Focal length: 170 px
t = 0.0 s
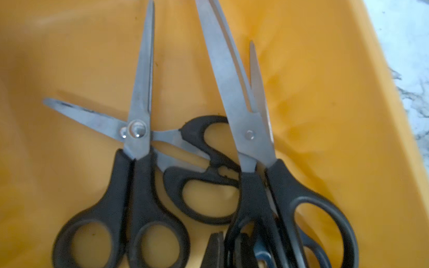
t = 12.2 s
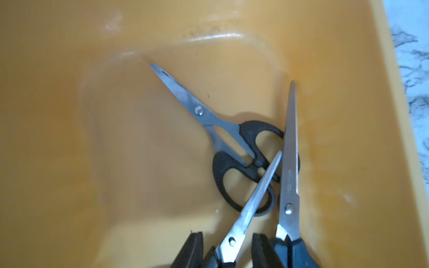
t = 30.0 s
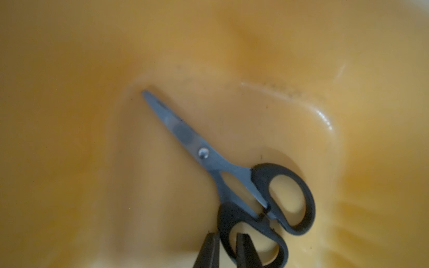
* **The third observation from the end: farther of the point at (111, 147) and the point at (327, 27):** The point at (111, 147).
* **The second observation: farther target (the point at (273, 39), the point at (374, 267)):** The point at (273, 39).
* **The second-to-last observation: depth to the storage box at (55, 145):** 9.8 cm.
